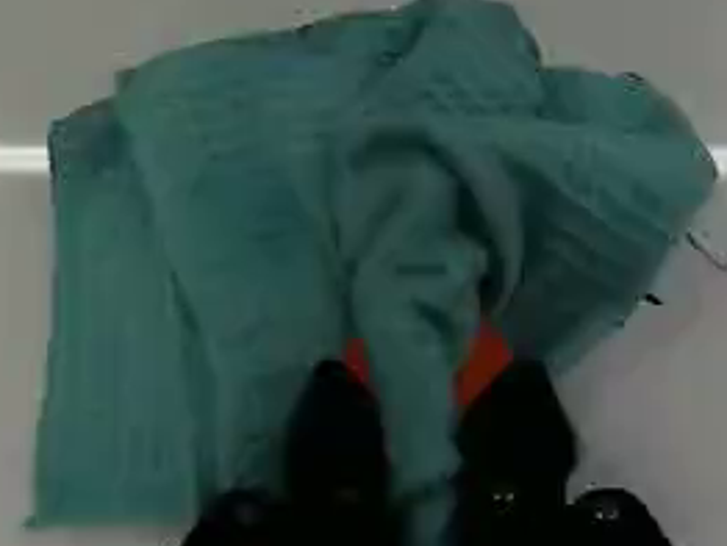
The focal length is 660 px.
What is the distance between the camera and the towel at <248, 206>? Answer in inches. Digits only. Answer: 7.0
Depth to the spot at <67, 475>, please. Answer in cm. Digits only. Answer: 18.5
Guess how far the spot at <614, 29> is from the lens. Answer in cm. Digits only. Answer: 23.4
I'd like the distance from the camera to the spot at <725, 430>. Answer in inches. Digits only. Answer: 7.7
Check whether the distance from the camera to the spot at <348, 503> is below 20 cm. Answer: Yes.
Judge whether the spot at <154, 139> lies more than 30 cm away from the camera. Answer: No.
